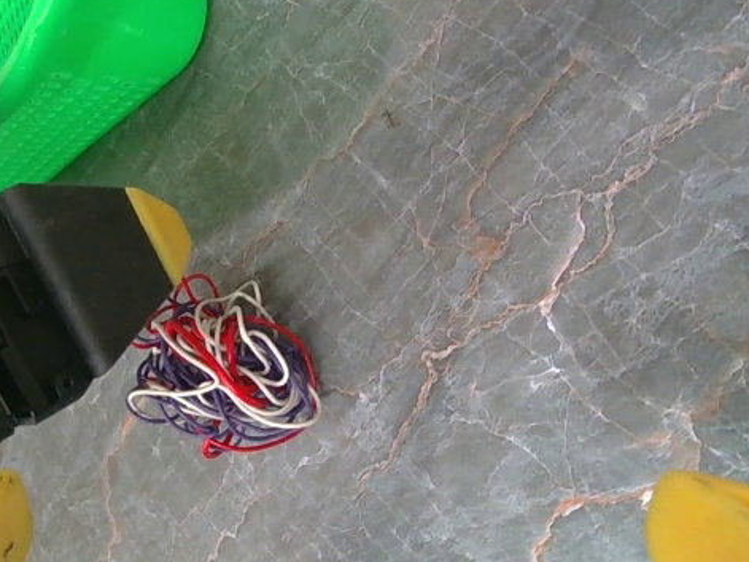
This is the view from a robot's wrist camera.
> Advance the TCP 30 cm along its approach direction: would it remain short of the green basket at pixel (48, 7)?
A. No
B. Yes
A. No
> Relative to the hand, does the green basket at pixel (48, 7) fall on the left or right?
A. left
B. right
A. left
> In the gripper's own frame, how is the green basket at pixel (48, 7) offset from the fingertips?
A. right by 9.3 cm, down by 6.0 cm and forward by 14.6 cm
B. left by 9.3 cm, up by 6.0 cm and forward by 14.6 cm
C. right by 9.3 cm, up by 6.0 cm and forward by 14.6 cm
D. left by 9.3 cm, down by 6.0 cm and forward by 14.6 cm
B. left by 9.3 cm, up by 6.0 cm and forward by 14.6 cm
